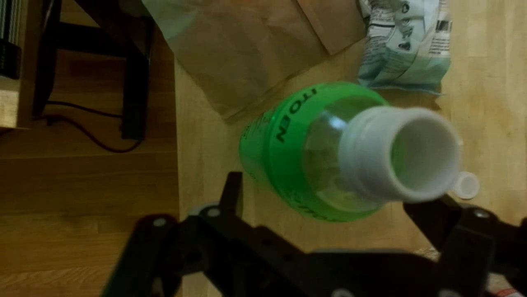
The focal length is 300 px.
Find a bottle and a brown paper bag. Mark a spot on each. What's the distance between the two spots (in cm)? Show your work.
Bottle: pixel (350, 154), depth ~ 9.4 cm
Brown paper bag: pixel (244, 42), depth ~ 26.0 cm
Gap in the image plane ~ 10.4 cm
Depth gap = 26.0 - 9.4 = 16.6 cm
Straight-line distance = sqrt(gap in the image plane**2 + depth gap**2) = sqrt(10.4**2 + 16.6**2) = 19.6 cm
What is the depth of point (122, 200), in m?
1.114
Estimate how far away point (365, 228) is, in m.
0.298
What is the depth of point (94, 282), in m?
1.111
